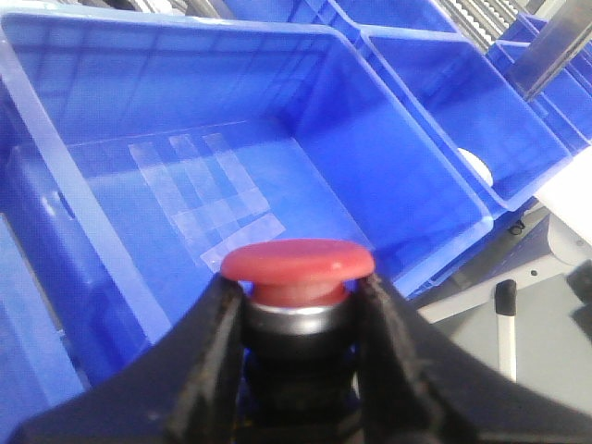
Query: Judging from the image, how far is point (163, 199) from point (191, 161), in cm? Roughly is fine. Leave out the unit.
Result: 7
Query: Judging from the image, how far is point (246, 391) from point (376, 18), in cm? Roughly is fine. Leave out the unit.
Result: 99
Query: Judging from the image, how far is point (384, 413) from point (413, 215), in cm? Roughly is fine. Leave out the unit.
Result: 54
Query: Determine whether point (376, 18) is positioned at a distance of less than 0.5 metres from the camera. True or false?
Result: False
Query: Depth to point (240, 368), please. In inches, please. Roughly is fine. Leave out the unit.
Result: 4
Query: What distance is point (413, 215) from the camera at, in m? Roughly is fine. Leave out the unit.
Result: 0.59
